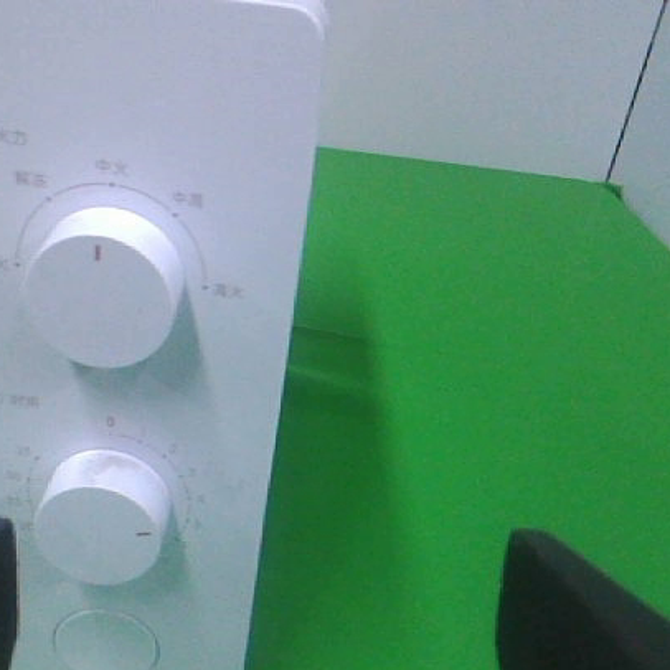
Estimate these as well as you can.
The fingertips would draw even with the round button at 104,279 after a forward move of 3.6 in.
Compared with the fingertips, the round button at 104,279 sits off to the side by 1.5 in left.
